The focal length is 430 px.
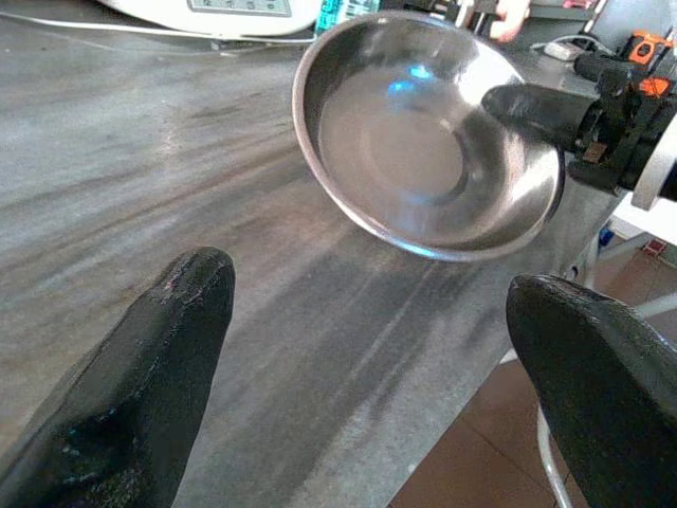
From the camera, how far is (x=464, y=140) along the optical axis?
272mm

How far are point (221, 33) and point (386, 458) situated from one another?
43.1 cm

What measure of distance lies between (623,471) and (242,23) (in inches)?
19.02

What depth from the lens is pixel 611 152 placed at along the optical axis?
0.749ft

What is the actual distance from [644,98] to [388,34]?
0.14 metres

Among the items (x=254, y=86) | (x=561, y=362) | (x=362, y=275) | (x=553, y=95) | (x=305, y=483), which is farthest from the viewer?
(x=254, y=86)

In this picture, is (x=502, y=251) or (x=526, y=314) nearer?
(x=526, y=314)

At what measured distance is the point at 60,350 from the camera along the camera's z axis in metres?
0.15

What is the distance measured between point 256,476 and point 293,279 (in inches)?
3.51

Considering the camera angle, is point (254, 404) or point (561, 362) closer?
point (561, 362)

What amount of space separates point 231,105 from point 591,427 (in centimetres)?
33.2

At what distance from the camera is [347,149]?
0.24 m

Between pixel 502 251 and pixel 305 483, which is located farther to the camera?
pixel 502 251

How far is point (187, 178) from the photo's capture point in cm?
24.7

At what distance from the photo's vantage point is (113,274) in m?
0.18

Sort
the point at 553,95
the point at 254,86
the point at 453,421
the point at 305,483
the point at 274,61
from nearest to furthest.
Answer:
the point at 305,483 → the point at 453,421 → the point at 553,95 → the point at 254,86 → the point at 274,61

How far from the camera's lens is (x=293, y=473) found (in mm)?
134

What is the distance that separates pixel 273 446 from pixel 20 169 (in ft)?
0.64

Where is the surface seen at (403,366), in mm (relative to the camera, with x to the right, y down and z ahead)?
(26, 48, 176)

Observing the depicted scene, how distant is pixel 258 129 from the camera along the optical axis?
0.31 metres

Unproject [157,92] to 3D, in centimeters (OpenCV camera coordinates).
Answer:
(-14.1, -12.1, 32.9)

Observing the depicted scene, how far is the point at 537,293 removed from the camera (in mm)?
89

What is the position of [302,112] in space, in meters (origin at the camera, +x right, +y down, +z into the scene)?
(-0.019, -0.067, 0.207)
